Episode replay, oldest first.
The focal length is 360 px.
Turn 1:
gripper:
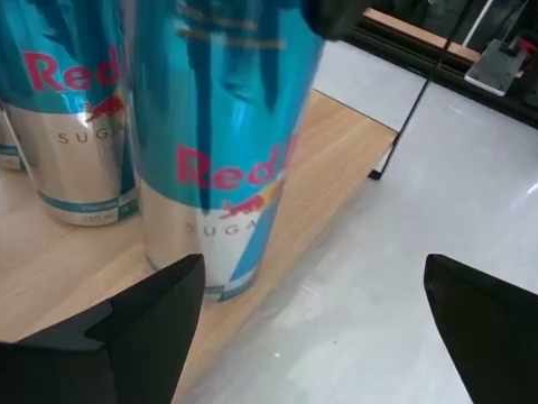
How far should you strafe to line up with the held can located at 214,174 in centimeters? left by 2.8 cm
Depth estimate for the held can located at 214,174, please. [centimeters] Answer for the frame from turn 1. 10.3 cm
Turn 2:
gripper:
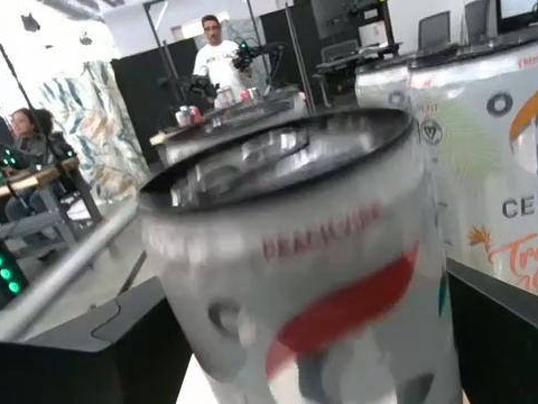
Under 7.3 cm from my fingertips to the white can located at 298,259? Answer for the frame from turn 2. yes
